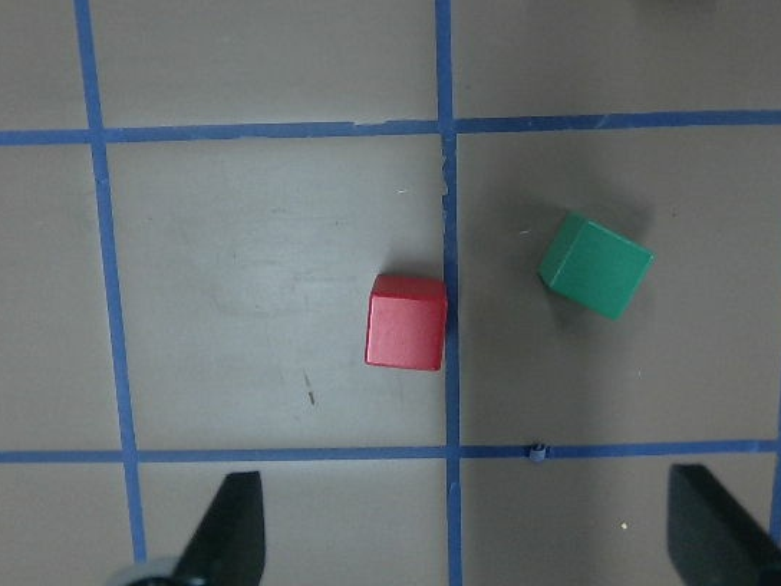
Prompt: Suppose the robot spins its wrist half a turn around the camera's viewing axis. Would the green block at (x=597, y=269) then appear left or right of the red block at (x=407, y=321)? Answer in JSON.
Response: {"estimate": "left"}

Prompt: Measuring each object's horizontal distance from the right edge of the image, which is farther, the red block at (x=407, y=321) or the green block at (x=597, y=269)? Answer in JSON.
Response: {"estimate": "the red block"}

